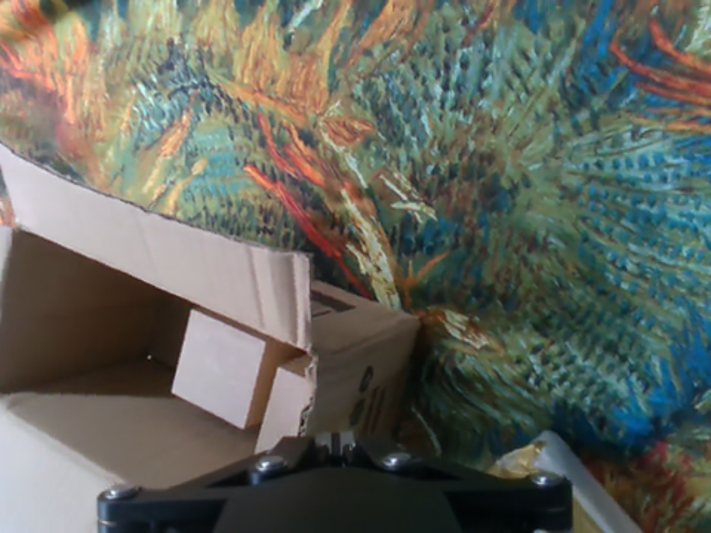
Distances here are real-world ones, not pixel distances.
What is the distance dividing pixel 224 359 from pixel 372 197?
0.464 ft

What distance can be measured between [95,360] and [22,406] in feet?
0.236

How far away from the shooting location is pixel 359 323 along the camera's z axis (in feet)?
1.247

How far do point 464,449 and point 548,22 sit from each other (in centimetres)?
26.1

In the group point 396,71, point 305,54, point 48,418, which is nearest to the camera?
point 48,418

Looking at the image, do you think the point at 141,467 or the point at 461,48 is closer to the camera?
the point at 141,467

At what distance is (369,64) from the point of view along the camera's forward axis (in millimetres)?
440

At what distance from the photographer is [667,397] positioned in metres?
0.368

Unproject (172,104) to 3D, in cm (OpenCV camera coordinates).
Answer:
(-14.0, -12.4, 51.2)

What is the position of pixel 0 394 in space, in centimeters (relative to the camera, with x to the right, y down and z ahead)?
(-21.7, 7.8, 40.9)

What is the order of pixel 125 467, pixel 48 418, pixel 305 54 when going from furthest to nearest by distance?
pixel 305 54
pixel 48 418
pixel 125 467

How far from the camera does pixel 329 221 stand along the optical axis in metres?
0.457

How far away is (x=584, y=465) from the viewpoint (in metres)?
0.384

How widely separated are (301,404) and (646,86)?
0.862ft

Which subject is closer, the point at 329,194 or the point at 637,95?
the point at 637,95

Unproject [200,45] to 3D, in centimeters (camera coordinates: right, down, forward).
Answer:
(-11.6, -16.5, 49.8)

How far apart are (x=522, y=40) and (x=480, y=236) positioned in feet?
0.387

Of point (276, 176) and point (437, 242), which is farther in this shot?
point (276, 176)

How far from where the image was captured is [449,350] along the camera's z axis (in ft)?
1.378

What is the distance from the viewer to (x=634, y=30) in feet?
1.219

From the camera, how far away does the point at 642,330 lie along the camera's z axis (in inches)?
14.66

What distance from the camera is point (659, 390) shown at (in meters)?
0.369

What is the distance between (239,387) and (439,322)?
13.2 centimetres
